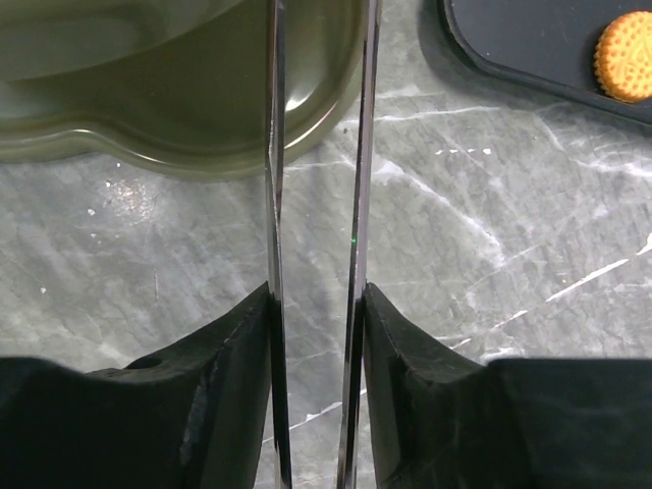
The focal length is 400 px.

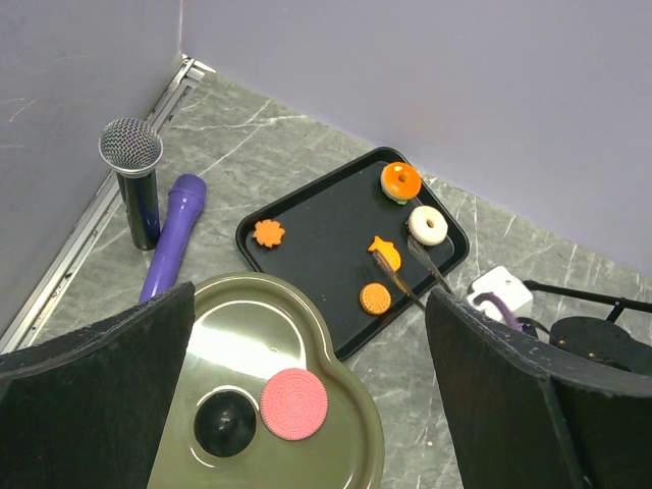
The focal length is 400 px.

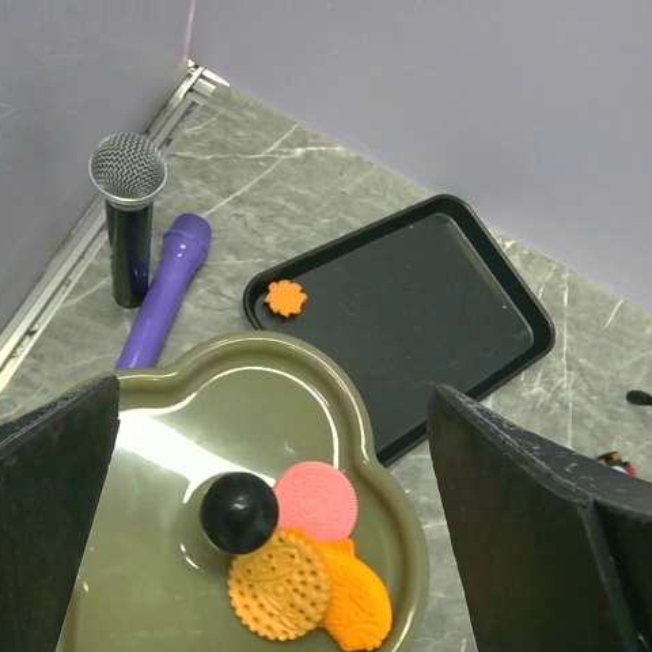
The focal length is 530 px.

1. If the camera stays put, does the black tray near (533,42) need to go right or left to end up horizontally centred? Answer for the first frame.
left
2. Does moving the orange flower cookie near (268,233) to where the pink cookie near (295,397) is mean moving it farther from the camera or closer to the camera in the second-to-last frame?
closer
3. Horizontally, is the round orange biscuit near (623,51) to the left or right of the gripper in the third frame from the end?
right
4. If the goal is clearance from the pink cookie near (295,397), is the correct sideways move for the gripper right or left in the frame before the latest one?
right
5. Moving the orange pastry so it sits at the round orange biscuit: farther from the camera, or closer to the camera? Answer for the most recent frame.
closer
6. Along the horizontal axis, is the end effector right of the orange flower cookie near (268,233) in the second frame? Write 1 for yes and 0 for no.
1
